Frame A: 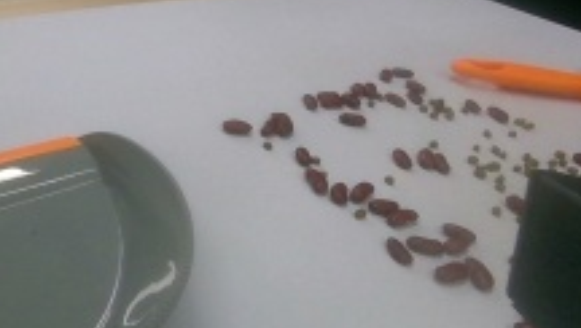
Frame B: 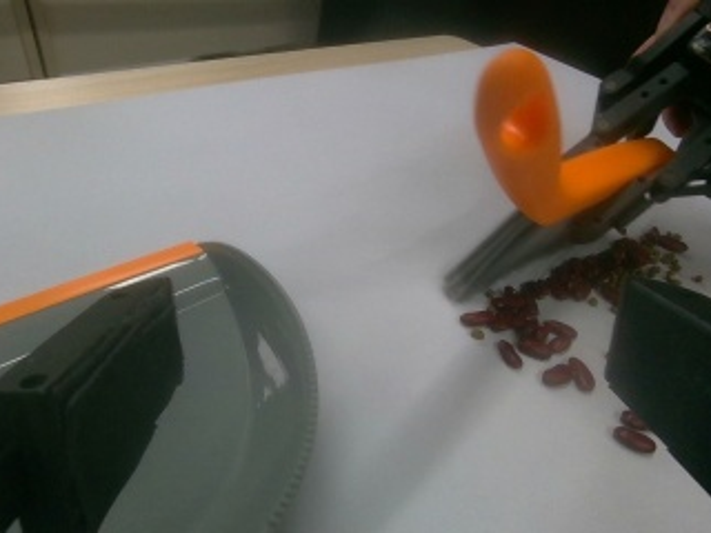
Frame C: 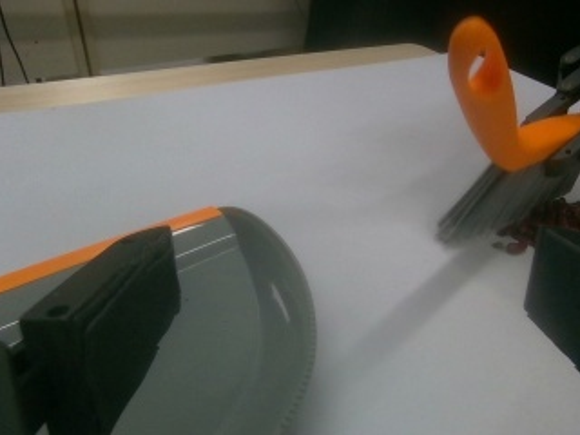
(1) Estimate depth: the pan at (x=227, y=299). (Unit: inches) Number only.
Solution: 8.1
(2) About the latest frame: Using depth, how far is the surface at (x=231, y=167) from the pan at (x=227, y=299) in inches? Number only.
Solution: 4.8
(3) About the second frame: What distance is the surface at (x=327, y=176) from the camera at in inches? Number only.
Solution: 12.4
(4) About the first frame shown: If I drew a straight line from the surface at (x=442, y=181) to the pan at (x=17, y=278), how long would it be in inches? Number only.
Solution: 8.6
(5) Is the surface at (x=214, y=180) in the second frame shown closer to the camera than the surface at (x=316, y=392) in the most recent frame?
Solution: nope
